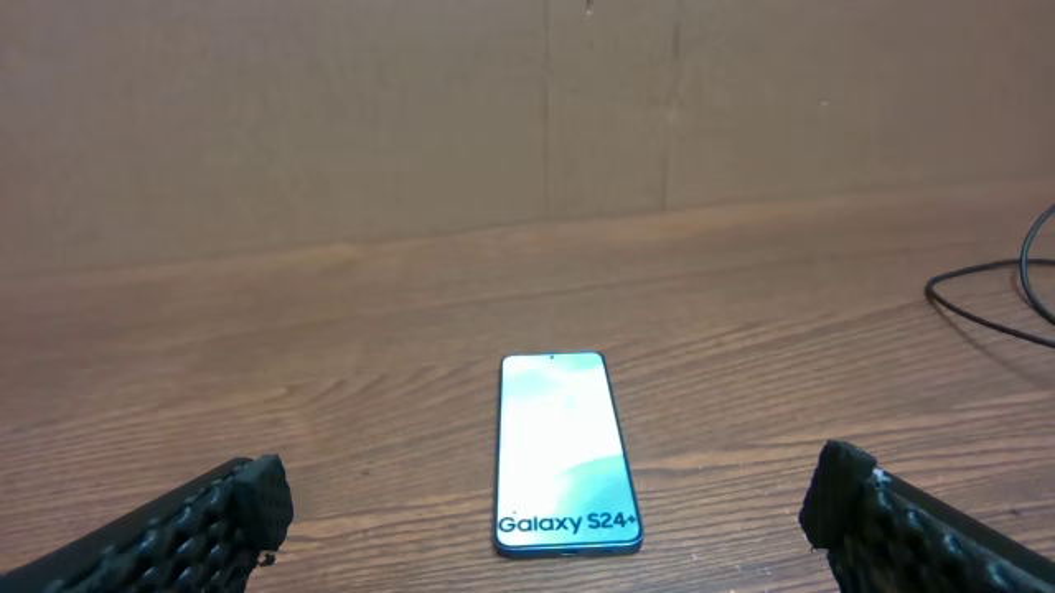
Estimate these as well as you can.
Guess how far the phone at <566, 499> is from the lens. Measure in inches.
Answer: 11.3 inches
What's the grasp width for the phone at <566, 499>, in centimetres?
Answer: 7.3 centimetres
